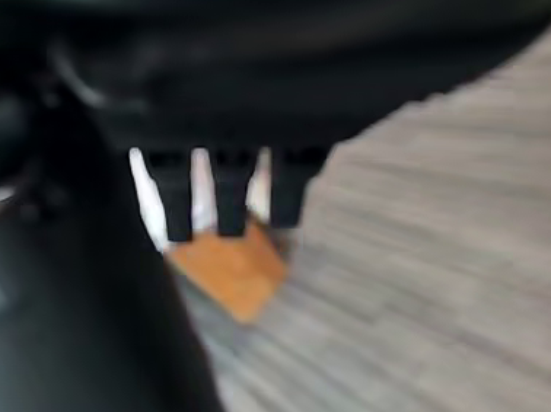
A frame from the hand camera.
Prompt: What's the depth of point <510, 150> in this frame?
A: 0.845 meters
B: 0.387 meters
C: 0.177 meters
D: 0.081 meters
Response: A

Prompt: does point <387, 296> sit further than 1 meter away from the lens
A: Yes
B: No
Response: B

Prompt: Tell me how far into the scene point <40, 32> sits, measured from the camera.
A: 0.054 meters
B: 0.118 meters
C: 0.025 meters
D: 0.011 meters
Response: A

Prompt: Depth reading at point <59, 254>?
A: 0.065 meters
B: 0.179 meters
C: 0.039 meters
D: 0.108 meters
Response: A

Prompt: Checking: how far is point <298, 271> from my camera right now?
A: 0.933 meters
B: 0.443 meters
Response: A

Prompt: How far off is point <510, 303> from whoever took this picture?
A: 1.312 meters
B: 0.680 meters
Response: B

